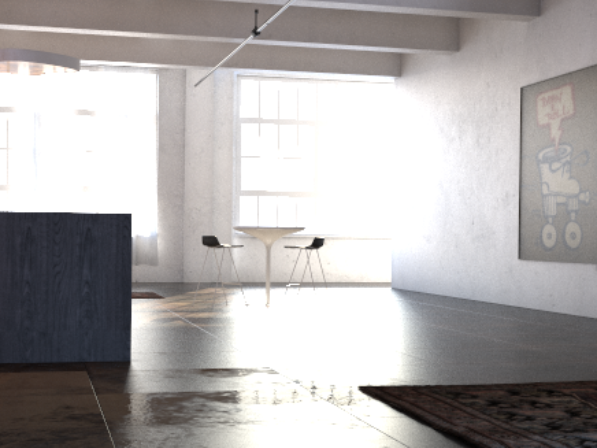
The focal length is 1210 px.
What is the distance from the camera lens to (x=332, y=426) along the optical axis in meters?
5.23

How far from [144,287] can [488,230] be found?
6343mm

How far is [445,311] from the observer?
13605mm

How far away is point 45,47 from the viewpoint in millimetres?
18708

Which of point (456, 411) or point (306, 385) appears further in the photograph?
point (306, 385)

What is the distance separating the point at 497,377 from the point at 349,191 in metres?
15.8

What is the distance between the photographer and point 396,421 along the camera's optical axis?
5384mm

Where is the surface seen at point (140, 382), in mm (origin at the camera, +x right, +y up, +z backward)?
(-871, -882, -6814)

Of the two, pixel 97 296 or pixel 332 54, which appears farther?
pixel 332 54

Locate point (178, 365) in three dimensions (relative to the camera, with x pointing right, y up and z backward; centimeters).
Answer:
(-75, -89, -776)

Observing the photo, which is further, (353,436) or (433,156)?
(433,156)

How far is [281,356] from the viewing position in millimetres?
8317

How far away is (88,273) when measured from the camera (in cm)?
797

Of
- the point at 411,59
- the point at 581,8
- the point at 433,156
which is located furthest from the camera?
the point at 411,59

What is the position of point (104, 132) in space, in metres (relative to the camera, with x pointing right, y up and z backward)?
(-3.35, 1.59, -21.56)

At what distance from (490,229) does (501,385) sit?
921 cm

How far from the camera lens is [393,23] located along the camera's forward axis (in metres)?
16.9

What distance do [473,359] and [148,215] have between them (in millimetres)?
14029

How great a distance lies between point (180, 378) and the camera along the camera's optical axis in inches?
276

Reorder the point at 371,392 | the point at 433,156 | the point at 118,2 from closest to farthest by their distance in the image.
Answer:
1. the point at 371,392
2. the point at 118,2
3. the point at 433,156

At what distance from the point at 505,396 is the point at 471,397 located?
19cm

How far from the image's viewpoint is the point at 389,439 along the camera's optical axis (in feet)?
16.1

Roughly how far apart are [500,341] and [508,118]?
19.9 feet
